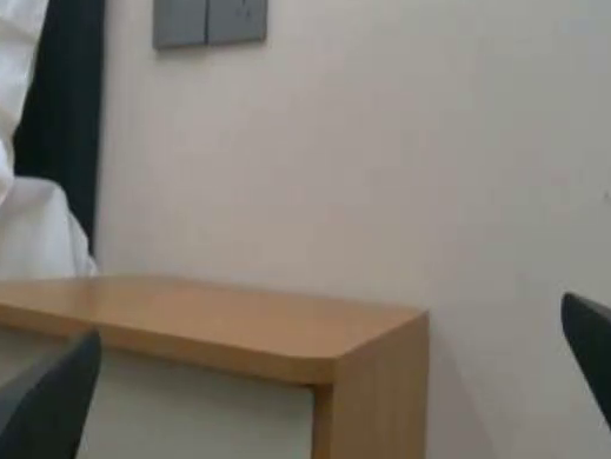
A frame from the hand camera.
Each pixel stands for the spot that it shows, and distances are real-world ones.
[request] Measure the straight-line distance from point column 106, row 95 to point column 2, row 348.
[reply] 17 inches
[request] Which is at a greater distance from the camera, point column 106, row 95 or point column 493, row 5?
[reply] point column 106, row 95
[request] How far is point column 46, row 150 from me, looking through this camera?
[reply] 30 inches
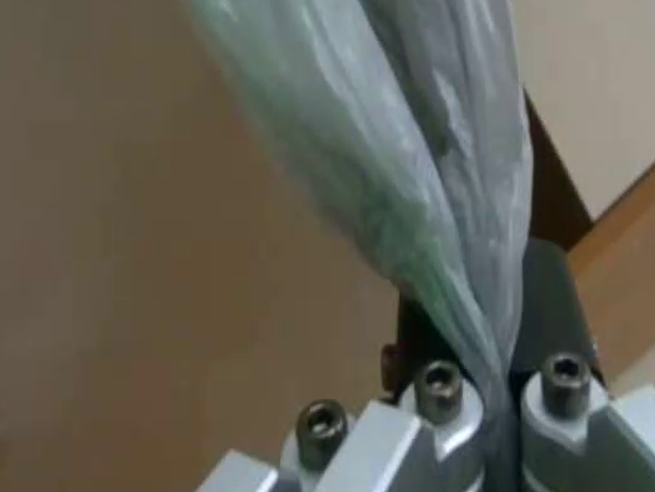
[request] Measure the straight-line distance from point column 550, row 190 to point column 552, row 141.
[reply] 1 inch
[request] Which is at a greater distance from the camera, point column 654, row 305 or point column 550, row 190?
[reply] point column 654, row 305
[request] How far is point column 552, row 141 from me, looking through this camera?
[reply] 14 inches
